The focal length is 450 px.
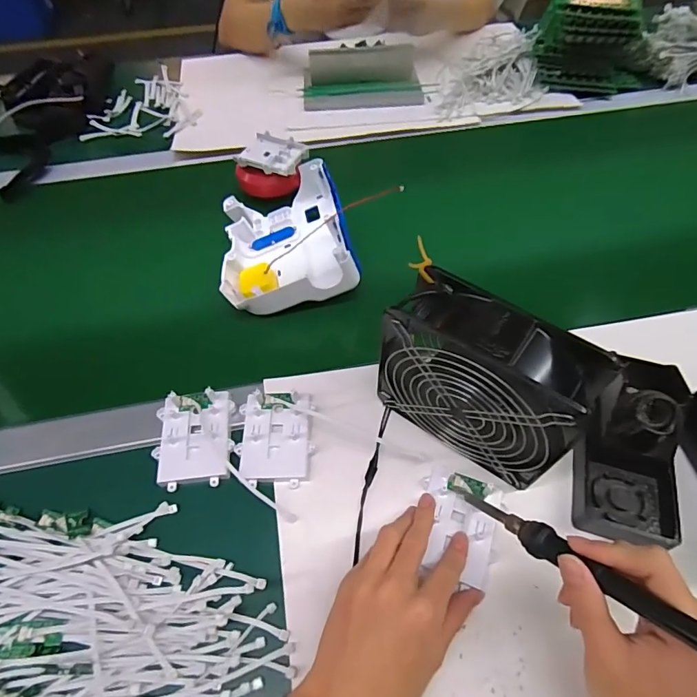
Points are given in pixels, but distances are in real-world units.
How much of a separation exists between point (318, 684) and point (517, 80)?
851 mm

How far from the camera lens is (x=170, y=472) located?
0.392 m

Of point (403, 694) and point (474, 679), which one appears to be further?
point (474, 679)

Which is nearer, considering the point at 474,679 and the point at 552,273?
the point at 474,679

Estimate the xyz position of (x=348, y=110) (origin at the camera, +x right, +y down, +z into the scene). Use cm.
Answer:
(-0.1, -38.7, 73.9)

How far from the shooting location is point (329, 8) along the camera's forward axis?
69.8 cm

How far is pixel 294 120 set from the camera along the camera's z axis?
726 millimetres

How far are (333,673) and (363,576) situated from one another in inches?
2.21

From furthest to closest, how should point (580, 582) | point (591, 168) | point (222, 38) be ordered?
point (591, 168), point (222, 38), point (580, 582)

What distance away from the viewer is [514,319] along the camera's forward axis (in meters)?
0.304

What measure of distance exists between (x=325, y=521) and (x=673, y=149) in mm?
1028

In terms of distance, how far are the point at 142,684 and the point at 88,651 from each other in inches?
1.69

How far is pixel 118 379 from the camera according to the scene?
37.34 inches

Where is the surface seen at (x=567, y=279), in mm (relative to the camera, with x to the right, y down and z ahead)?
(548, -172, 1141)

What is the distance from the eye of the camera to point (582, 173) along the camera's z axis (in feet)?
3.298

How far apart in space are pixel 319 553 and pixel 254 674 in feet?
0.292

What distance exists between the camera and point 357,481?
0.393 metres

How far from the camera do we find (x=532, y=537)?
0.984ft

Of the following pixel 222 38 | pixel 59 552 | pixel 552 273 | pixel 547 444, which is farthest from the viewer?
pixel 552 273

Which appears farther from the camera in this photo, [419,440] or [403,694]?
[419,440]

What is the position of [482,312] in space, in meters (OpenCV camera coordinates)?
(0.093, -0.025, 0.315)

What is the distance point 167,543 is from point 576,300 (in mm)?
1106

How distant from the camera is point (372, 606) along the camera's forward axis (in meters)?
0.286
